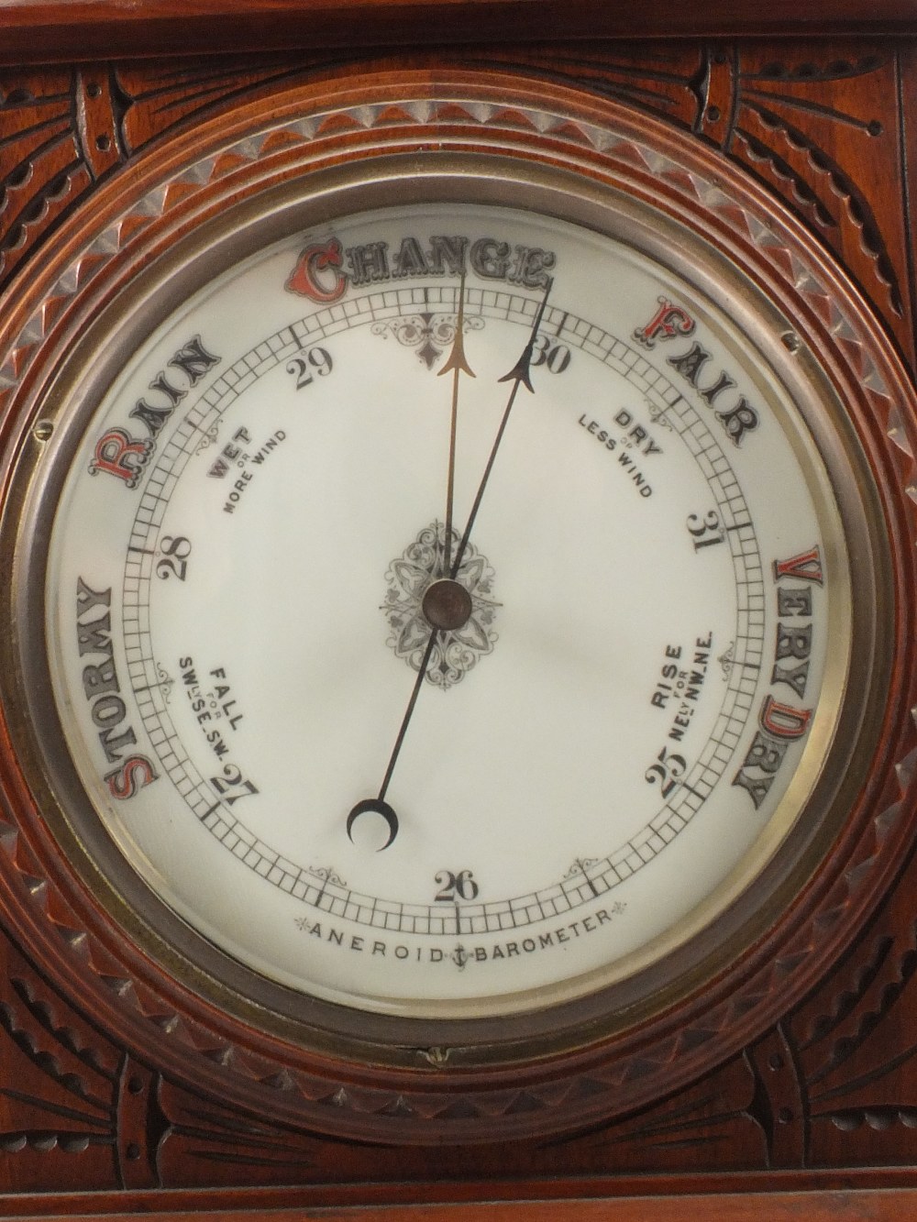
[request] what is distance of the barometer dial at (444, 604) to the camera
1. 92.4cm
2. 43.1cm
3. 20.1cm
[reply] 2. 43.1cm
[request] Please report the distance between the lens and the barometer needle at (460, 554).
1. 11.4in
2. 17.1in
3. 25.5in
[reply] 2. 17.1in
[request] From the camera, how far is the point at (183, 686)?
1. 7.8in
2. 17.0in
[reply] 2. 17.0in
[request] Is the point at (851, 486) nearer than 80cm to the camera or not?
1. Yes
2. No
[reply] 1. Yes
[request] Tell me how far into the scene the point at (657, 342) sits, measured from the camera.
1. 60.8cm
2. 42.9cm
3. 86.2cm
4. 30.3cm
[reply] 2. 42.9cm
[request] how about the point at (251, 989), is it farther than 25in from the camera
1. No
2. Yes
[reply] 1. No
